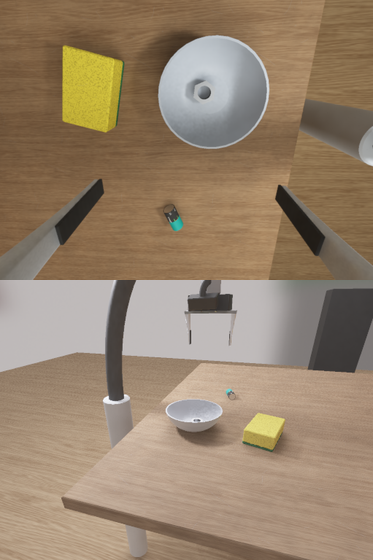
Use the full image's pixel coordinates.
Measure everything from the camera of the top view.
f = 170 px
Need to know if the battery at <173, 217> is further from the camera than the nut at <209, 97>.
yep

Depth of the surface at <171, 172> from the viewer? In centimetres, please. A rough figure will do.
approximately 35 centimetres

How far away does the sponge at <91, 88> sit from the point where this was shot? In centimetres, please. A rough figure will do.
approximately 26 centimetres

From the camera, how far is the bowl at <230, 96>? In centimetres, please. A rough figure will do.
approximately 29 centimetres

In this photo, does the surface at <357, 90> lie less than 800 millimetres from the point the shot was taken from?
nope

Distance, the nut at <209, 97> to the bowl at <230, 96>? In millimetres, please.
approximately 41 millimetres

